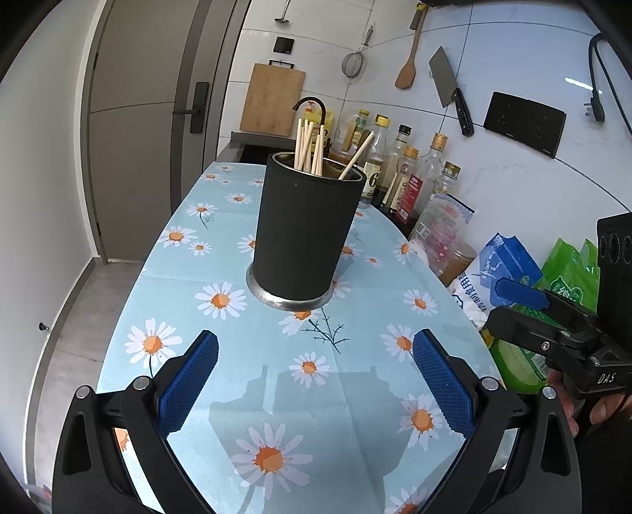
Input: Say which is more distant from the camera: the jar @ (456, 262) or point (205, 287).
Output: jar @ (456, 262)
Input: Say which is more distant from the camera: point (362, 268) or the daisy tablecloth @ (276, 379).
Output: point (362, 268)
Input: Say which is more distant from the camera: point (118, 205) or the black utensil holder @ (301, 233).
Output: point (118, 205)
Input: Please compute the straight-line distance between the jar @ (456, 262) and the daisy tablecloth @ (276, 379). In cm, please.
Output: 33.1
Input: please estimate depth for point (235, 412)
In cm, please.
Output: 17.3
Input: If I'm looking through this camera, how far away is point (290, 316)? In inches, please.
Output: 11.0
